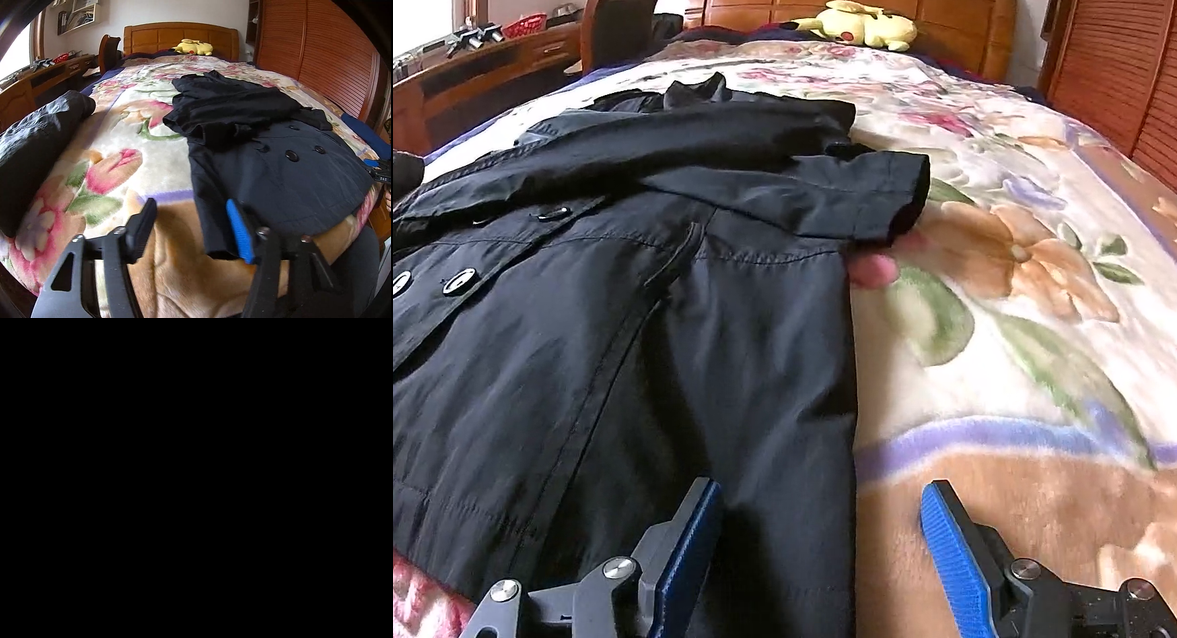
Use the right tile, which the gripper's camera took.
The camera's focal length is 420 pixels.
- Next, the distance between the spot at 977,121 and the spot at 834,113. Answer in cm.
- About 43.3 centimeters.
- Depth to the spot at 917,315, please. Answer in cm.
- Estimated at 20.0 centimeters.
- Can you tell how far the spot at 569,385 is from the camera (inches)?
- Roughly 5.3 inches.
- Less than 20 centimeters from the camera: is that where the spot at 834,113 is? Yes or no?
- no
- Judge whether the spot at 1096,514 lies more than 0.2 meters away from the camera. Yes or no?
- no
